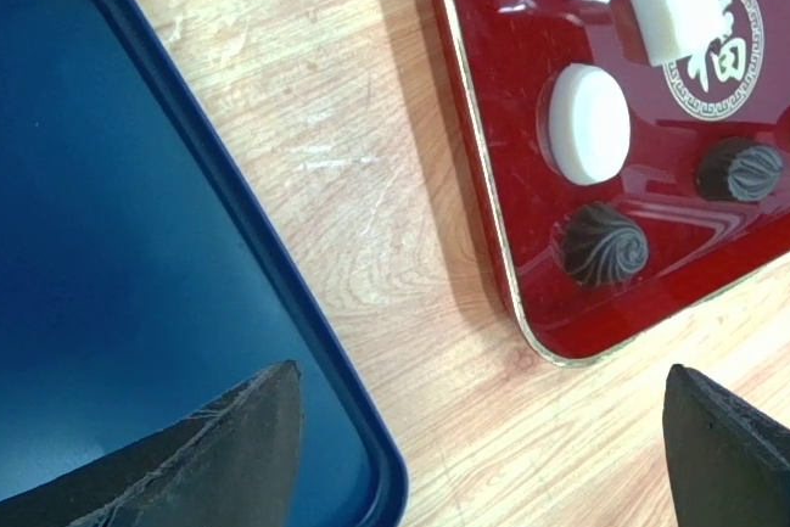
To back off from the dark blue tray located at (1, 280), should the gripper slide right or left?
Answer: right
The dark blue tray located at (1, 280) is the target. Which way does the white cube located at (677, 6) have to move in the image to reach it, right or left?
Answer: left
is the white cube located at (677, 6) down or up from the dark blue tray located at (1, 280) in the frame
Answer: up
